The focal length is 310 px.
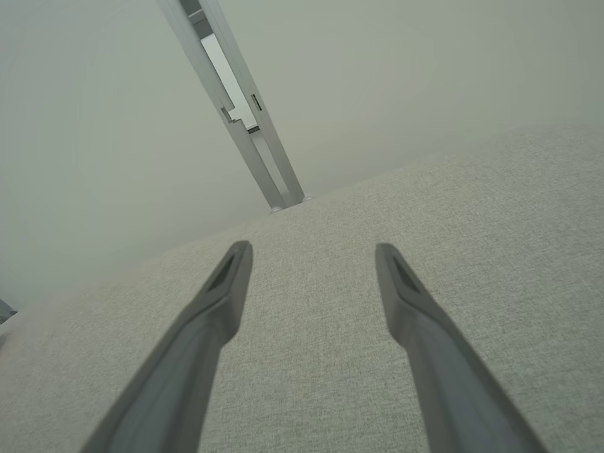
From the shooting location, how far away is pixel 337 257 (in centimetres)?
31.1

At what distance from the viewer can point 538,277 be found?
214 mm

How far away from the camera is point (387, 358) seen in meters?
0.21

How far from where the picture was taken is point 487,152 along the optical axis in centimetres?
38.2

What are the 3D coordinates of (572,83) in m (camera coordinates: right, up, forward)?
(0.564, 0.299, 0.625)

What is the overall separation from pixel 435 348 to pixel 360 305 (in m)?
0.19

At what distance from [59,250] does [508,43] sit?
121.1cm

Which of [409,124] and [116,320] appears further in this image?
[409,124]

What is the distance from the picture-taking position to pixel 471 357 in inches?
2.57

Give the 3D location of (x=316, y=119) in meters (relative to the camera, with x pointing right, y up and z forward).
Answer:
(0.031, 0.233, 0.674)

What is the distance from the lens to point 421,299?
8.1 cm

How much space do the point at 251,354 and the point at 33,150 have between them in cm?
81.6

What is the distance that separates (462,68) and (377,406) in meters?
0.67

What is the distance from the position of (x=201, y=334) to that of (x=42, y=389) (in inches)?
15.58

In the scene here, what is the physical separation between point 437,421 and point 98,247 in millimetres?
1006

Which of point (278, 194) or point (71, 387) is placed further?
point (278, 194)

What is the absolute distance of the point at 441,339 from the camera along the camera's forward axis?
70 millimetres

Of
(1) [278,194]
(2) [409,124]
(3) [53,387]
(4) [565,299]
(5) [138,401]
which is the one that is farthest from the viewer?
(1) [278,194]

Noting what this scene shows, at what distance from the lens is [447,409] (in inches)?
2.33

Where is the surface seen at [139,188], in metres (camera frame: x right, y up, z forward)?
(-0.407, 0.095, 0.772)

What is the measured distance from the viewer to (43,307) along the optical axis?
533 mm

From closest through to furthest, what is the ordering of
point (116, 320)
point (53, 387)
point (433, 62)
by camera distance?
point (53, 387) < point (116, 320) < point (433, 62)

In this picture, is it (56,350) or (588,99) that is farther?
(588,99)
